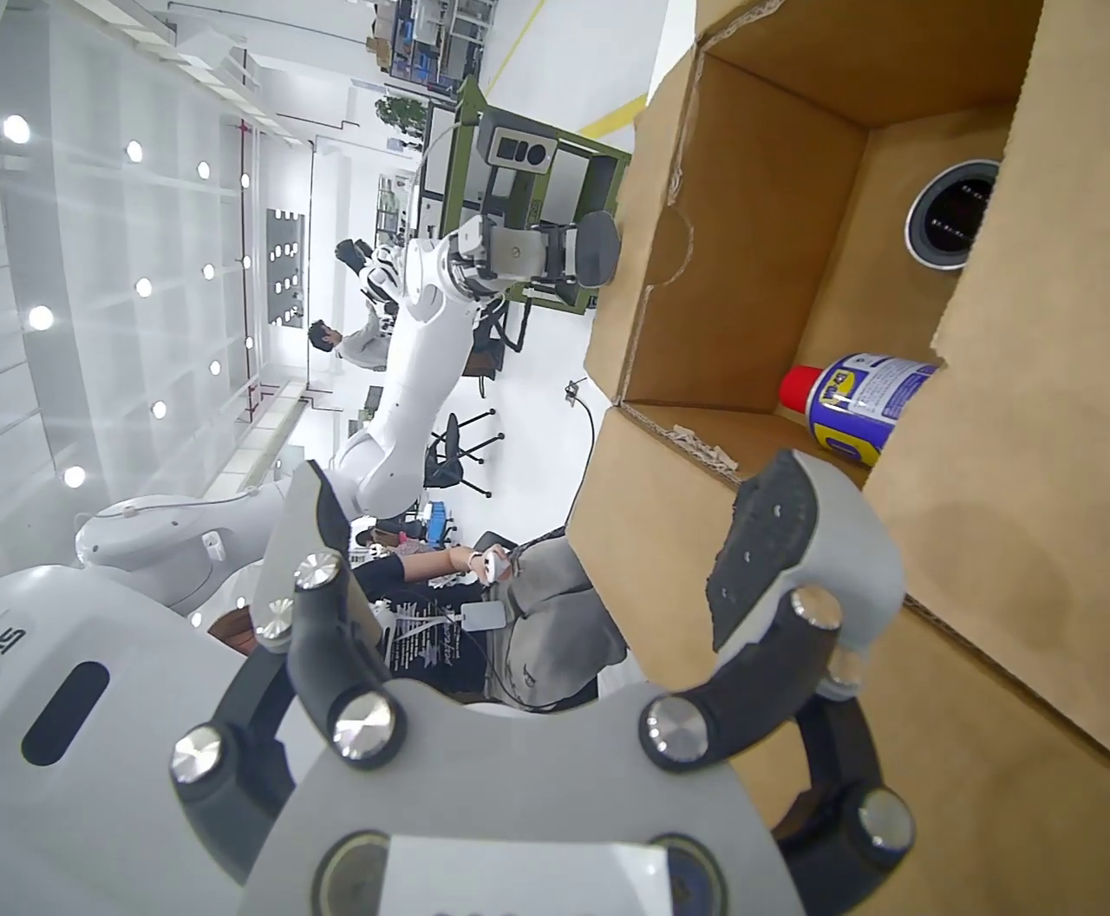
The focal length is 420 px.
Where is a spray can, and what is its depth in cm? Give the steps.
Location: (853, 402)
Edge pixels: (817, 440), (872, 354)
Span in pixels = √((872 - 817)² + (440 - 354)²) = 102 px
True span ≈ 6.0 cm
Distance from the camera = focal length × true span / span in pixels = 420 × 6.0 / 102 = 24.7 cm
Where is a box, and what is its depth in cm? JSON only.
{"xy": [787, 147], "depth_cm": 26.8}
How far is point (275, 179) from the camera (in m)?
5.555
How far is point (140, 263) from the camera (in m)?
4.135
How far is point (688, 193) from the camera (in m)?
0.266
